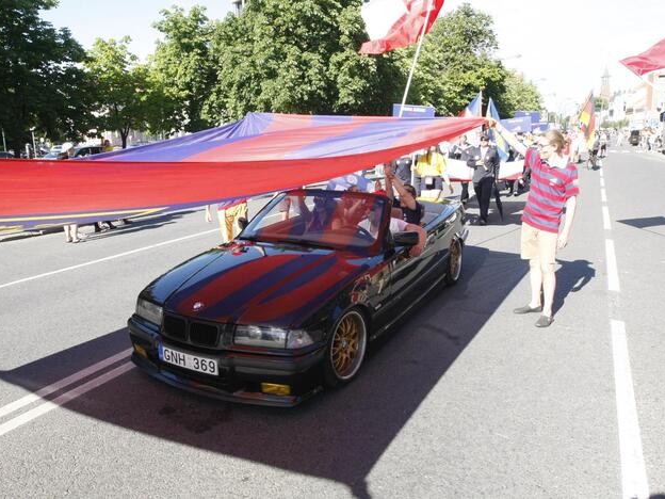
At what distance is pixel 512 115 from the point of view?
74198 millimetres

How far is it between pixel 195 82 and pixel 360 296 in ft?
129

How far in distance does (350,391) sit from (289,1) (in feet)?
97.9

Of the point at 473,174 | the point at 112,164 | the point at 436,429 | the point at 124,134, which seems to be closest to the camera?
the point at 112,164

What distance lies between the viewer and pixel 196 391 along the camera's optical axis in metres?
3.62

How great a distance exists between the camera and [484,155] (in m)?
11.7

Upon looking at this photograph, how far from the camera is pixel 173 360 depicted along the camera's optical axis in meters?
3.73

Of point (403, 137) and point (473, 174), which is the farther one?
point (473, 174)

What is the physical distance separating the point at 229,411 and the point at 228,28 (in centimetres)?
3681

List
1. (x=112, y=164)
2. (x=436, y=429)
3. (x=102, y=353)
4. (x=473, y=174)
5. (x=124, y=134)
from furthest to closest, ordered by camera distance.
(x=124, y=134), (x=473, y=174), (x=102, y=353), (x=436, y=429), (x=112, y=164)

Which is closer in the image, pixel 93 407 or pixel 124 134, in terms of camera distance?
pixel 93 407

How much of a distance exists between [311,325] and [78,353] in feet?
8.29

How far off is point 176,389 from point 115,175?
5.90 feet

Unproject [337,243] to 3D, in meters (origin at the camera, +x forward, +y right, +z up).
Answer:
(4.80, 0.04, 0.05)

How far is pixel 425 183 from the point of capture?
37.4 ft

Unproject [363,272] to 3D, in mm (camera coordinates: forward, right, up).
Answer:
(4333, 259, -189)

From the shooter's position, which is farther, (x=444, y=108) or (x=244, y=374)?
(x=444, y=108)

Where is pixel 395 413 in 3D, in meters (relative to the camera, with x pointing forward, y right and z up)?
(3.73, 0.45, -1.16)

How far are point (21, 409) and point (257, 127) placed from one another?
14.2 feet

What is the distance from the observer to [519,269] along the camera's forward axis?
25.2ft

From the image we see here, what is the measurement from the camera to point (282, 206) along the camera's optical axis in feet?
17.8

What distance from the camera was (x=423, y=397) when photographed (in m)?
3.96

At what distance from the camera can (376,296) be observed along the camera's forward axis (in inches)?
175
